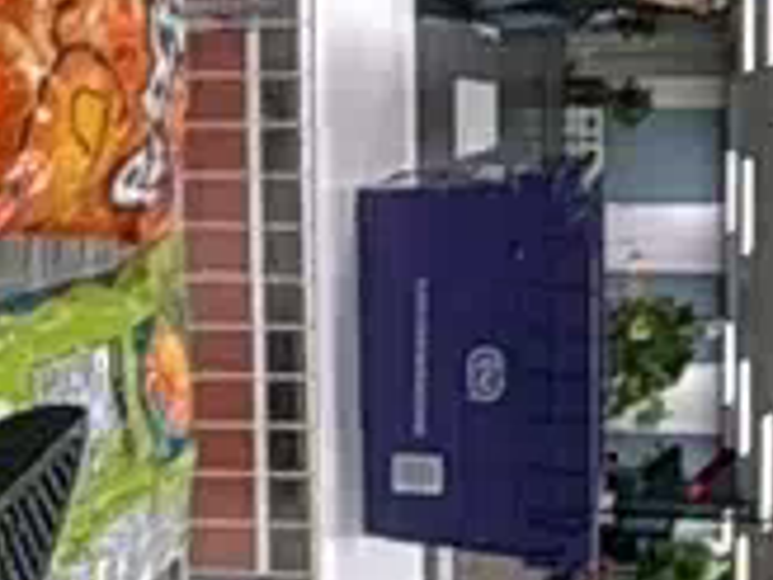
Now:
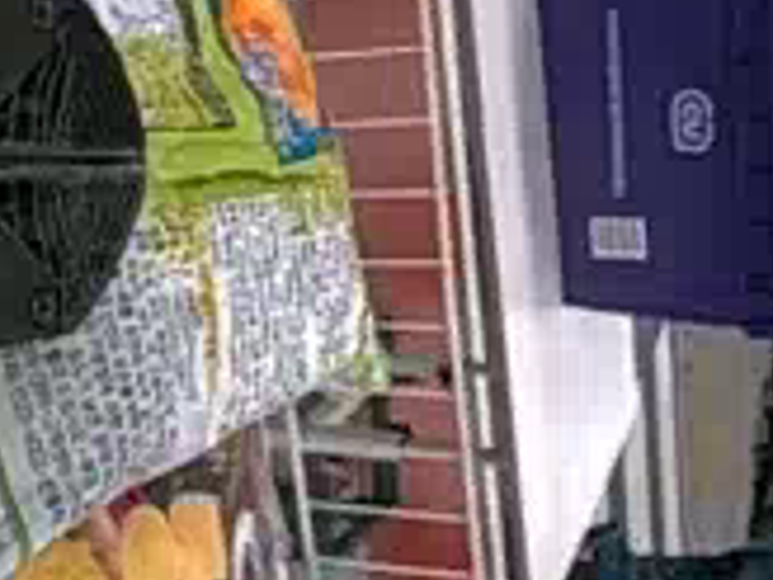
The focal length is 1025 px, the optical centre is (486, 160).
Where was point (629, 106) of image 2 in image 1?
[432, 357]
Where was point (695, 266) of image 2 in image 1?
[482, 501]
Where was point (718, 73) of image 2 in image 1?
[509, 333]
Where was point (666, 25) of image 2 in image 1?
[468, 291]
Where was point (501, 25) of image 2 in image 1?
[327, 288]
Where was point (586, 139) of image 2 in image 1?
[393, 383]
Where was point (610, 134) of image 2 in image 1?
[414, 381]
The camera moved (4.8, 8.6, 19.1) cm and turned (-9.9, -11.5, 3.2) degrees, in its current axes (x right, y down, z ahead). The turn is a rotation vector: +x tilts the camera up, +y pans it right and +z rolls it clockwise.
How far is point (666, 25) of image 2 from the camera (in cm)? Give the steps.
Same point in image 1: (468, 291)
Lens distortion: small
Without the rotation = (468, 291) rotated by (9.9, 11.5, -3.2) degrees = (678, 108)
Shift in y = 108 - 25 = 83 px
Pixels from centre = 108 - 160 = -52 px
Depth = (focal length * move down - pixels from centre * move ahead) / shift = (1025 * 8.6 - (-52) * 19.1) / 83 = (8815 - (-993.2)) / 83 = 9808.2 / 83 = 118.2 cm
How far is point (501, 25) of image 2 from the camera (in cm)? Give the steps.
Same point in image 1: (327, 288)
Lens distortion: small
Without the rotation = (327, 288) rotated by (9.9, 11.5, -3.2) degrees = (537, 112)
Shift in y = 112 - 25 = 87 px
Pixels from centre = 112 - 160 = -48 px
Depth = (focal length * move down - pixels from centre * move ahead) / shift = (1025 * 8.6 - (-48) * 19.1) / 87 = (8815 - (-916.8)) / 87 = 9731.8 / 87 = 111.9 cm
